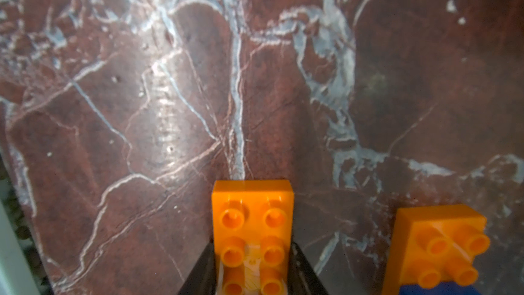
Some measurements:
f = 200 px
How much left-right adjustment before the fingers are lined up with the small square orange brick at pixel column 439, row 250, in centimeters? Something like 7.8 centimeters to the right.
